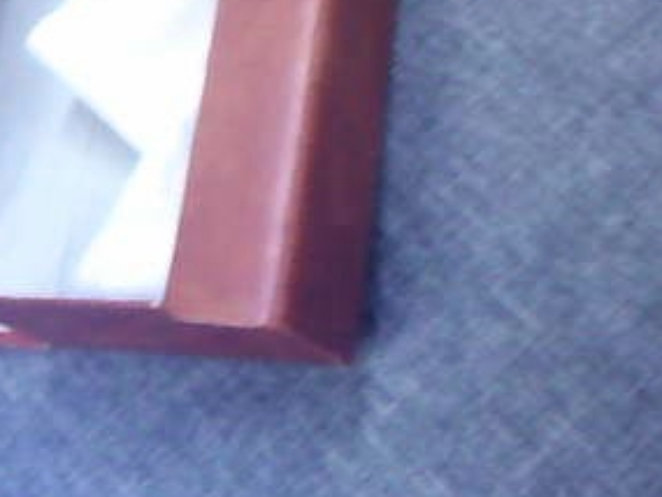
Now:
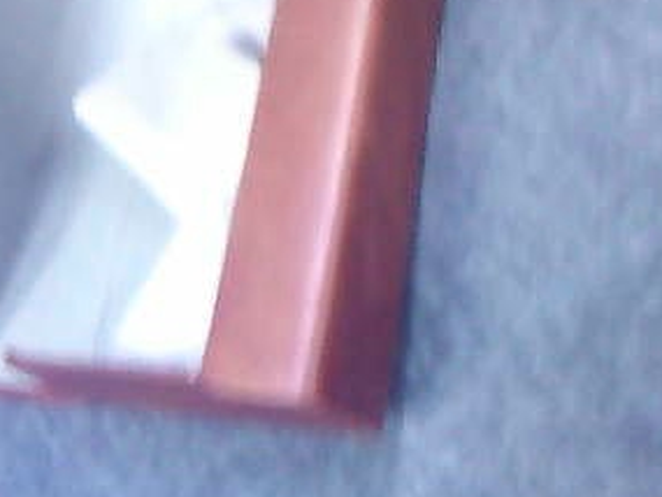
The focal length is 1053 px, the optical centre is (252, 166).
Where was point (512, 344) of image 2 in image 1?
[473, 269]
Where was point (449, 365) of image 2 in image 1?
[409, 293]
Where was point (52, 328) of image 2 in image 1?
[10, 269]
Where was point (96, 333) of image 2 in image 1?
[56, 271]
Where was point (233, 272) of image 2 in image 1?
[189, 199]
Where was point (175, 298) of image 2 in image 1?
[132, 230]
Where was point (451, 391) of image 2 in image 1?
[413, 317]
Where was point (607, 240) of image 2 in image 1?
[567, 162]
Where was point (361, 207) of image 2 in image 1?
[318, 131]
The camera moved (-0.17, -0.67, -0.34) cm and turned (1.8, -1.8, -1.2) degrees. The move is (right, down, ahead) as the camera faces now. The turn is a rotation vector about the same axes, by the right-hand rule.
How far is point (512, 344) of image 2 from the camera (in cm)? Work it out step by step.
Same point in image 1: (473, 269)
Lens distortion: small
With the camera's turn undone = (473, 269) rotated by (-1.8, 1.8, 1.2) degrees = (506, 308)
Parallax in y = 308 - 344 = -36 px
Pixels from centre = 308 - 166 = 142 px
Depth = (focal length · move down - pixels from centre · move ahead) / parallax = (1053 · (-0.67) - 142 · (-0.34)) / (-36) = (-705.51 - (-48.28)) / (-36) = -657.23 / (-36) = 18.3 cm
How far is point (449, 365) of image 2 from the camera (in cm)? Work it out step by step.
Same point in image 1: (409, 293)
Lens distortion: small
With the camera's turn undone = (409, 293) rotated by (-1.8, 1.8, 1.2) degrees = (441, 331)
Parallax in y = 331 - 365 = -34 px
Pixels from centre = 331 - 166 = 165 px
Depth = (focal length · move down - pixels from centre · move ahead) / parallax = (1053 · (-0.67) - 165 · (-0.34)) / (-34) = (-705.51 - (-56.1)) / (-34) = -649.41 / (-34) = 19.1 cm
